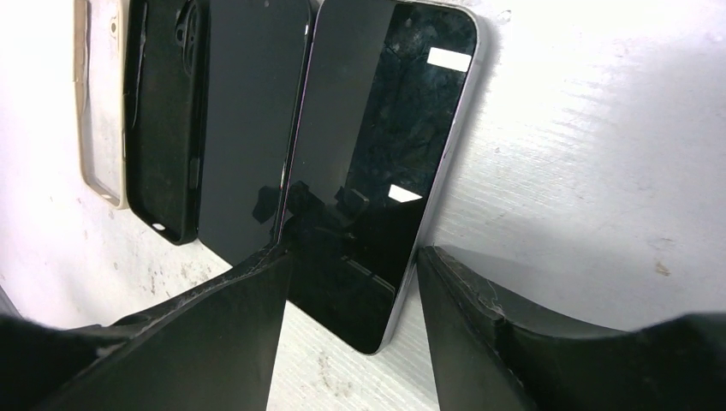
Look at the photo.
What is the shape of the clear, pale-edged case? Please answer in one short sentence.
It is a rectangle with rounded corners.

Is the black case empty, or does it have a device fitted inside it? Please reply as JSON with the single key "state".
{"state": "empty"}

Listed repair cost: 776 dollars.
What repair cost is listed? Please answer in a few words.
776 dollars

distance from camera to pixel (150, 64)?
Approximately 23.1cm.

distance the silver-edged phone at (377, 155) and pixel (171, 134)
About 15.1cm, straight-line.

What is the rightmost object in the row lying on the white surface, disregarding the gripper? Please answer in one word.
Phone

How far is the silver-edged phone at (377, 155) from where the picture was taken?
Approximately 14.6cm.

